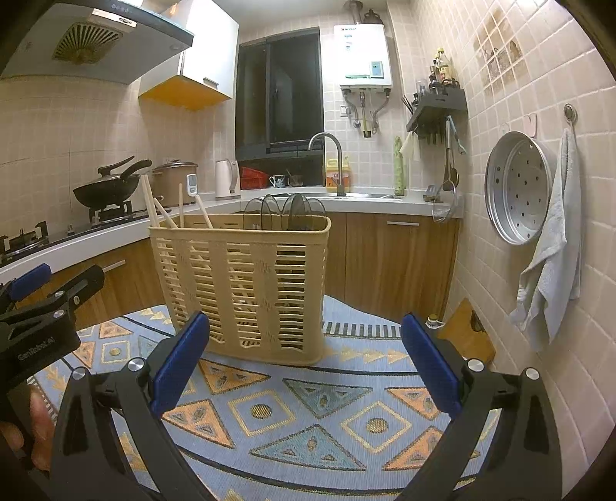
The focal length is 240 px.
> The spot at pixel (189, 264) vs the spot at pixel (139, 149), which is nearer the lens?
The spot at pixel (189, 264).
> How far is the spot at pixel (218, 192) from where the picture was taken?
1.296 metres.
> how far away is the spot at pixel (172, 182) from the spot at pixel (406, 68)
1.537 metres.
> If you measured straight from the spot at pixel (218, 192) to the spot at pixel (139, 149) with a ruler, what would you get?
0.572 metres.
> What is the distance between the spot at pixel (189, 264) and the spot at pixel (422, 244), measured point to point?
0.974 metres.
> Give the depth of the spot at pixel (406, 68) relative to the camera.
1.050 metres.
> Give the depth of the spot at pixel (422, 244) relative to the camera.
0.959 metres.
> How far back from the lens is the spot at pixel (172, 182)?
1.070 metres.
